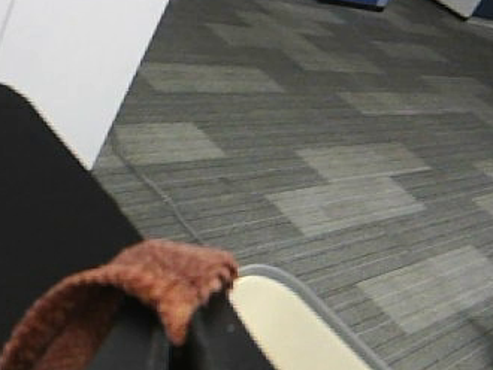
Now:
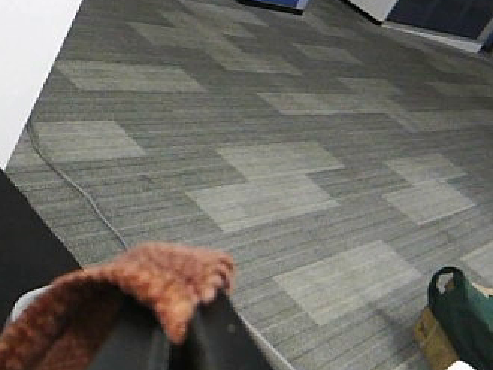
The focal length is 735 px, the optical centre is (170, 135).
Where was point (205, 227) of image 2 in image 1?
[286, 231]
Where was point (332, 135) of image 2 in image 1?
[416, 135]
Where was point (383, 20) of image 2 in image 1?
[468, 15]
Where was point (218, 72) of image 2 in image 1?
[297, 72]
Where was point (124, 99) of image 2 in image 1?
[202, 100]
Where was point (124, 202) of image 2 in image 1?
[204, 204]
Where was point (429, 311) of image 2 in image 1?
out of view
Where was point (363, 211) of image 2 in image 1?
[452, 215]
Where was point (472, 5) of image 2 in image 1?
out of view
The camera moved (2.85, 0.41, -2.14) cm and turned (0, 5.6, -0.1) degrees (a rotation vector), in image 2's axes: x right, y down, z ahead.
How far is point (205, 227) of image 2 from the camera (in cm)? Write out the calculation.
Same point in image 1: (286, 231)
Lens distortion: small
With the camera's turn undone = (286, 231) rotated by (0, -5.6, 0.1) degrees = (213, 230)
Parallax in x = 213 - 205 = 8 px, too small to triangulate
Depth ≈ 268.4 cm
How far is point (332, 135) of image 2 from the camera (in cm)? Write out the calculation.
Same point in image 1: (416, 135)
Lens distortion: small
With the camera's turn undone = (416, 135) rotated by (0, -5.6, 0.1) degrees = (338, 135)
Parallax in x = 338 - 332 = 6 px, too small to triangulate
Depth ≈ 411.3 cm
